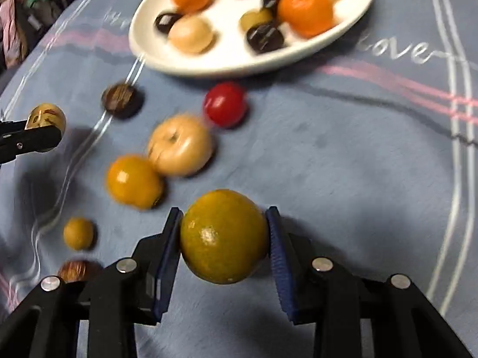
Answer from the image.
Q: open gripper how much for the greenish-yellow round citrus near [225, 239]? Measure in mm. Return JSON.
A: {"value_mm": 38}
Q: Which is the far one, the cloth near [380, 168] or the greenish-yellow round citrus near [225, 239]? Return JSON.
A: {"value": "cloth"}
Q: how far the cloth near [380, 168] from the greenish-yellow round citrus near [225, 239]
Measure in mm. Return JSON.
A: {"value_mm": 107}
